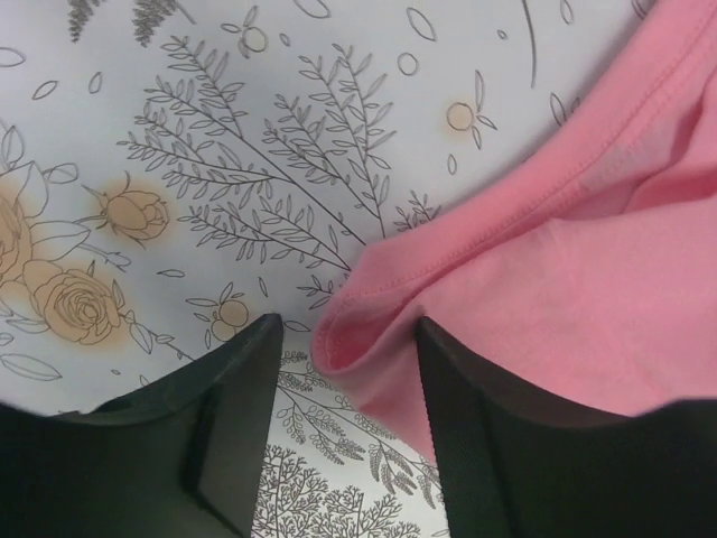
Relative to the jaws, the side-to-side position of the pink cloth at pixel column 574, row 274 is 7.4 centimeters right.
Looking down the gripper's axis, the fingertips are behind the pink cloth at pixel column 574, row 274 by 0.9 centimeters.
